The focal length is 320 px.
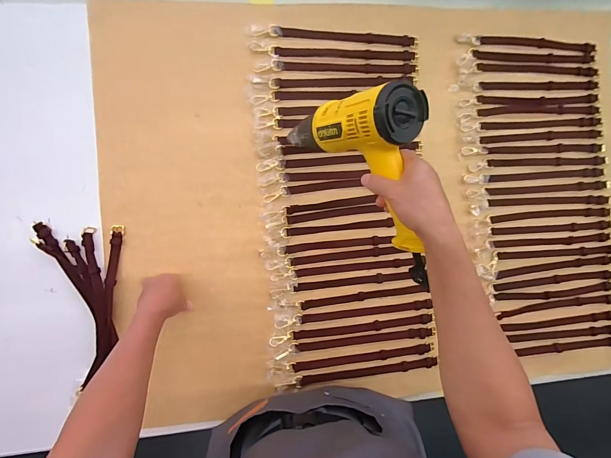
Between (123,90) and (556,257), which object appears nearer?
(123,90)

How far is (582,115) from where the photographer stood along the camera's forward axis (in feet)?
2.31

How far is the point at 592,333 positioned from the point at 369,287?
506 millimetres

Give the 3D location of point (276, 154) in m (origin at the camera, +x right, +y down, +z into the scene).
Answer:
(-0.055, -0.143, 0.617)

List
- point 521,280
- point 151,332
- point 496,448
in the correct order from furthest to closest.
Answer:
point 521,280, point 151,332, point 496,448

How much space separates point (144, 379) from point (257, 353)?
0.25 m

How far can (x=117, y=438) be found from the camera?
324 millimetres

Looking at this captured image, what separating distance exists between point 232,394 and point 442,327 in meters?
0.43

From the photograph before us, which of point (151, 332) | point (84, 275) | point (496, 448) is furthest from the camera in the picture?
point (84, 275)

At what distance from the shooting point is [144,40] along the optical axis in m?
0.57

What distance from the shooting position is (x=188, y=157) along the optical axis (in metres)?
0.60

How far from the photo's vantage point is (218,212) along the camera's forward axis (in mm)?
615

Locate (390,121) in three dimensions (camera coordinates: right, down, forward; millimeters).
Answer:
(89, -113, 340)

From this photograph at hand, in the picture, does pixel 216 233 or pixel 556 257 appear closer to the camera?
pixel 216 233

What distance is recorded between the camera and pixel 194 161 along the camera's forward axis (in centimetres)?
60.7

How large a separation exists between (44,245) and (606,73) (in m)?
1.18

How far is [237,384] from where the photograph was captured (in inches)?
24.10

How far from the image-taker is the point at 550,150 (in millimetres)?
688

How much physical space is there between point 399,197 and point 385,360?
1.330ft

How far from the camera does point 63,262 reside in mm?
567

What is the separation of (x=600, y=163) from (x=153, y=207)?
934 mm

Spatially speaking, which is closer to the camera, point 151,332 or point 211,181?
point 151,332

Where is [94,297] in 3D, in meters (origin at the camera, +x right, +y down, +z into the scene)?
(-0.368, 0.119, 0.565)
